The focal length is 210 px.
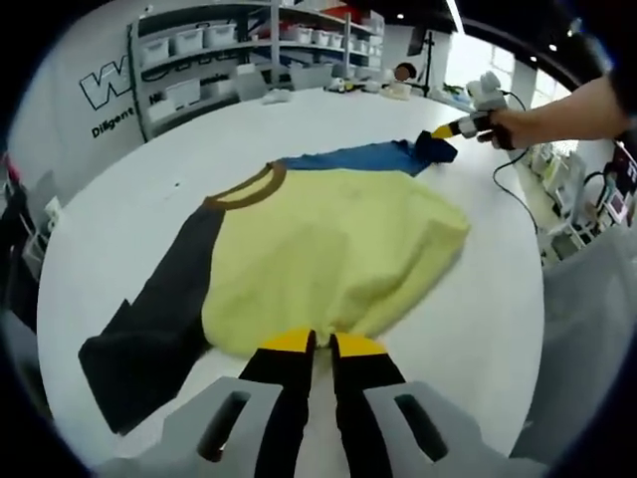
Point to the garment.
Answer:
[328,254]

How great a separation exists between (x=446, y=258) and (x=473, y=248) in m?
0.072

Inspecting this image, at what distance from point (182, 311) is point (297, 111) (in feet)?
2.281

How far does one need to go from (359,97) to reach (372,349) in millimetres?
1156

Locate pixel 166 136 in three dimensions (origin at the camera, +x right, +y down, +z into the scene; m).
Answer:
(-0.595, -0.386, 0.574)

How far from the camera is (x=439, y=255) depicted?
186 millimetres

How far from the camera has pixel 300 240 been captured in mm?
214

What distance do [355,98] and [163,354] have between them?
1.148m

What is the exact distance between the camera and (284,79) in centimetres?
202.3

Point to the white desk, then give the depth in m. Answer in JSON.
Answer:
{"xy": [478, 329], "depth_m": 0.149}

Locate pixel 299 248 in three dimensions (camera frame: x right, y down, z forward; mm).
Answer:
(-23, 10, 206)

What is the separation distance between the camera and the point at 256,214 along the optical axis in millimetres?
246

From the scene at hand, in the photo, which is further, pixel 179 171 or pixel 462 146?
pixel 462 146

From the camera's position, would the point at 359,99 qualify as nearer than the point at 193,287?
No

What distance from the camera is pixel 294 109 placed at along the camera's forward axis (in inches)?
25.99

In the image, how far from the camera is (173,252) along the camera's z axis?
20.3 centimetres

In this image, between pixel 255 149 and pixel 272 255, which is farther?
pixel 255 149

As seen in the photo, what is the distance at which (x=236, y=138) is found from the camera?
44.6 centimetres

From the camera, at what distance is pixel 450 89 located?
2503 mm
